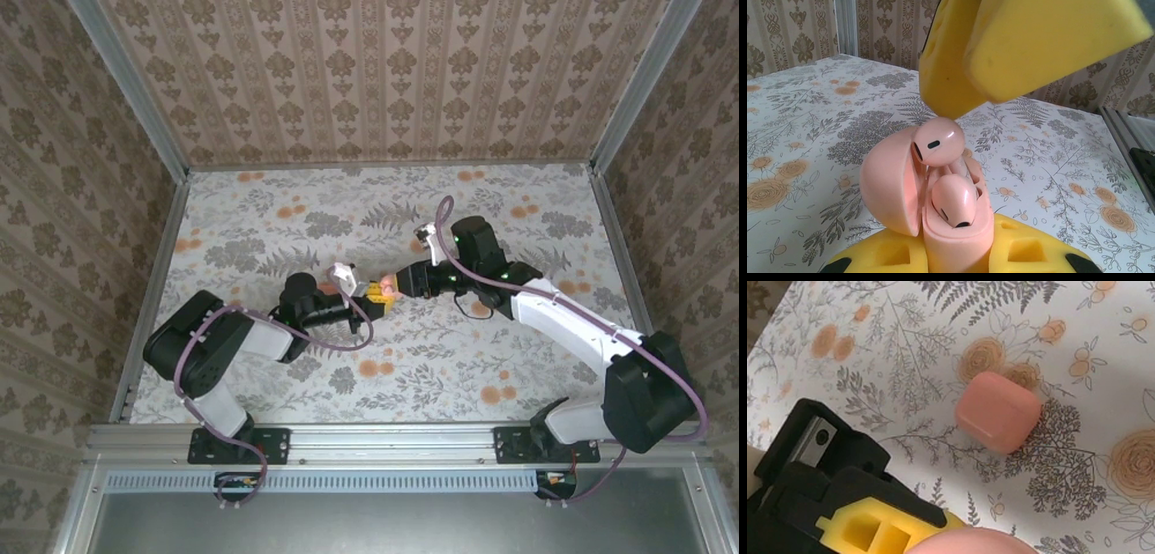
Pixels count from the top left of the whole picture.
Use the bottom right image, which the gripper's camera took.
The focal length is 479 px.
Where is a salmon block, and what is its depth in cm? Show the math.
Position in the image: (996, 411)
Endpoints: (981, 443), (1013, 383)
Apparent span = √((1013 - 981)² + (443 - 383)²) = 68 px
Actual span ≈ 4.4 cm
Distance from the camera = focal length × actual span / apparent span = 479 × 4.4 / 68 = 31.0 cm
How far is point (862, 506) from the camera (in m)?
0.149
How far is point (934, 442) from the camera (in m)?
0.359
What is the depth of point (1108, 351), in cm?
29.4
